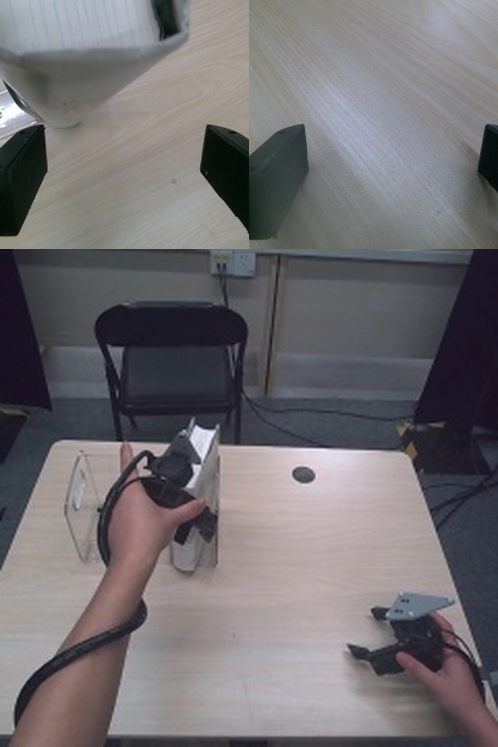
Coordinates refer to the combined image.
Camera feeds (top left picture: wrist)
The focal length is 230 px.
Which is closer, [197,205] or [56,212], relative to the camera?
[56,212]

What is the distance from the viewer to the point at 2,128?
230mm

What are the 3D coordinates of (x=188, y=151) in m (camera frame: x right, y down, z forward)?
(0.077, 0.034, 0.284)

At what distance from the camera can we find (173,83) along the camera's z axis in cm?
28.2

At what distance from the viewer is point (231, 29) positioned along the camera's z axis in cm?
30.4

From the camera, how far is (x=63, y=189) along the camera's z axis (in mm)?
245

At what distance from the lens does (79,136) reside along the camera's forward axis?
0.823ft

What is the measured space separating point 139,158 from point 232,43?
7.57 inches

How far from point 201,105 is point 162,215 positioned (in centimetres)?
14.2

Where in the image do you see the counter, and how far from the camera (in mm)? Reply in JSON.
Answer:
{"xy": [171, 93], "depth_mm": 280}

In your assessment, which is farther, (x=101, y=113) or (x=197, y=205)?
(x=197, y=205)

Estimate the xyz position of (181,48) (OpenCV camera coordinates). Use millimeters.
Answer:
(70, -94, 286)

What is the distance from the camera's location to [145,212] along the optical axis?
0.268 meters

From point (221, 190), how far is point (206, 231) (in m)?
0.233

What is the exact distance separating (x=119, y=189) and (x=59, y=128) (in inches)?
3.88

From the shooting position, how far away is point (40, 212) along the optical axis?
0.238 metres

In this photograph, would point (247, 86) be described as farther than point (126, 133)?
Yes

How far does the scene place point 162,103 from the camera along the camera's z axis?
0.277 m
